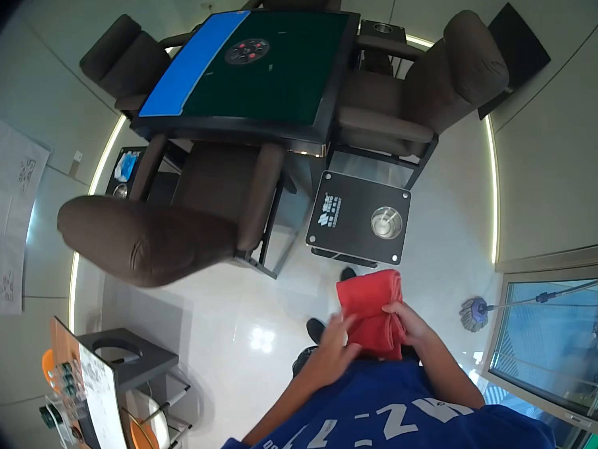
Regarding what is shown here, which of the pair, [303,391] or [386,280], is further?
[386,280]

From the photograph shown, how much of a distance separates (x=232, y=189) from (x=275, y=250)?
1.653 ft

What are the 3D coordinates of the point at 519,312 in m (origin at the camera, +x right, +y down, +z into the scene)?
(1.819, 0.733, 1.292)

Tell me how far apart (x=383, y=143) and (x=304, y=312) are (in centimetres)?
104.4

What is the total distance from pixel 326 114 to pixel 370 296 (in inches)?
25.82

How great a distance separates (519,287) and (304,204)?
1844 mm

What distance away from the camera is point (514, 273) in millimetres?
1331

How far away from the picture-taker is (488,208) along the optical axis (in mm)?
1463

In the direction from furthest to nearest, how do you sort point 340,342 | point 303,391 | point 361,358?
1. point 361,358
2. point 340,342
3. point 303,391

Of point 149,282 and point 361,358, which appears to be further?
point 361,358

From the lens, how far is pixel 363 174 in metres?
1.506

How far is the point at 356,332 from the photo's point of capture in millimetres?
474

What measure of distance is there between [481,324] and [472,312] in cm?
14.8

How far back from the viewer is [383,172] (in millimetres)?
1570

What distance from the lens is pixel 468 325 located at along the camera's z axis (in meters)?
1.307

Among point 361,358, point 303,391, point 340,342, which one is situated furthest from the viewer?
point 361,358

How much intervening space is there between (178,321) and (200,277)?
436 millimetres

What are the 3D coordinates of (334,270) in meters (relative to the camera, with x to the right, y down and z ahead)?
(0.205, 0.266, 1.389)

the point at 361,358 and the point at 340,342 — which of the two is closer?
the point at 340,342

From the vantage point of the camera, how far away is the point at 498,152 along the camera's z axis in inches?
59.08

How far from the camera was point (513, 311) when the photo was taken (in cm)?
126.1

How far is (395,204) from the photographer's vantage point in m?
0.980

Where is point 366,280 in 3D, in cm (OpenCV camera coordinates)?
(13.7, 11.4, 47.9)
